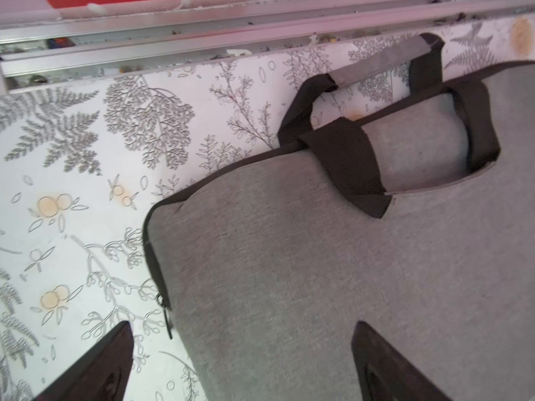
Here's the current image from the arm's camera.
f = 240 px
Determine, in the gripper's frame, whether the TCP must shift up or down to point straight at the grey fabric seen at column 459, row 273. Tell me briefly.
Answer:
Move the gripper down.
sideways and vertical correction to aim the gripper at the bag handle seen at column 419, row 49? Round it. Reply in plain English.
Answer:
15 centimeters to the right and 10 centimeters up in the gripper frame.
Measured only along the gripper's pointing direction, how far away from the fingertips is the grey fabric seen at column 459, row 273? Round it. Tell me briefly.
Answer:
7 centimeters in the pointing direction.
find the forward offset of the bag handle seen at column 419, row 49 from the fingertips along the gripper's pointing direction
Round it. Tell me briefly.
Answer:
Estimated 18 centimeters.
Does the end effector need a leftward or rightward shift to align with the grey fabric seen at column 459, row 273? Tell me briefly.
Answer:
Pretty sure it's right.
